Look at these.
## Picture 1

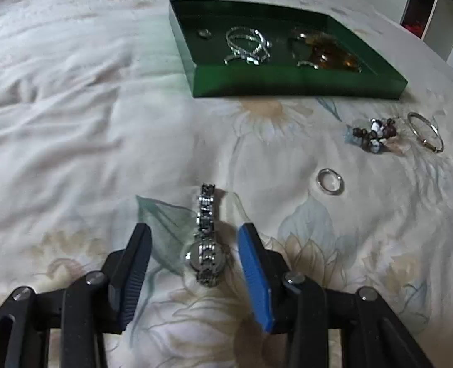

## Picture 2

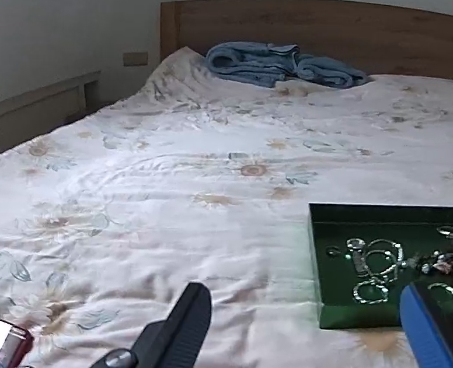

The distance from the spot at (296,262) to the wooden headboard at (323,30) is one hundred sixty-six centimetres.
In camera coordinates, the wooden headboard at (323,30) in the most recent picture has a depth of one hundred seventy-six centimetres.
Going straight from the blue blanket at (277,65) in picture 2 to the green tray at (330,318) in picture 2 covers one hundred forty-one centimetres.
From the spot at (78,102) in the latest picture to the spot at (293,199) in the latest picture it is one hundred seventy-six centimetres.
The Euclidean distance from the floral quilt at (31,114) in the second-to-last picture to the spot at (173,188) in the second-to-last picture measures sixteen centimetres.
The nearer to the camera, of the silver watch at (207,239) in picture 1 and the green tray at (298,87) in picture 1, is the silver watch.
